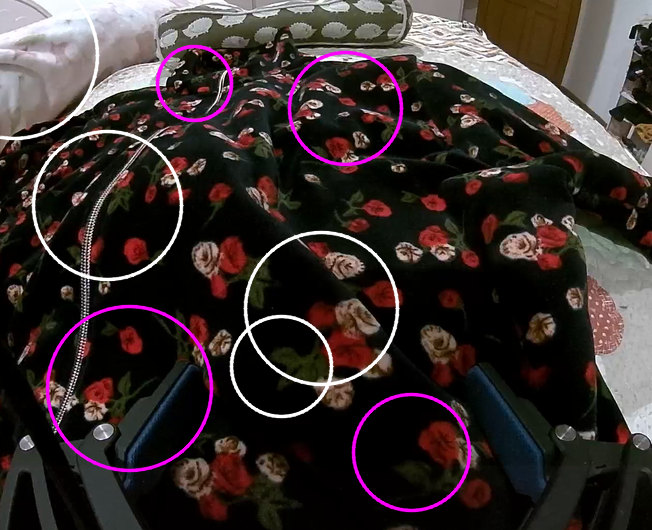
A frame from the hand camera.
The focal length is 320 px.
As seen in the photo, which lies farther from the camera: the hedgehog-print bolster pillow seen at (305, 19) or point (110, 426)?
Between the hedgehog-print bolster pillow seen at (305, 19) and point (110, 426), the one lying at greater depth is the hedgehog-print bolster pillow seen at (305, 19).
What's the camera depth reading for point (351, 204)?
The camera sees point (351, 204) at a depth of 6.1 inches.
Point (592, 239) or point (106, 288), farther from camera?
Measured from the camera, the farther of point (592, 239) and point (106, 288) is point (592, 239).
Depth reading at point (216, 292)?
The depth at point (216, 292) is 4.1 inches.
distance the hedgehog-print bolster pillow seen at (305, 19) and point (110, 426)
In the real scene, the hedgehog-print bolster pillow seen at (305, 19) and point (110, 426) are separated by 20.5 inches, point to point.
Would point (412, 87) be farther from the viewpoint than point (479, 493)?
yes
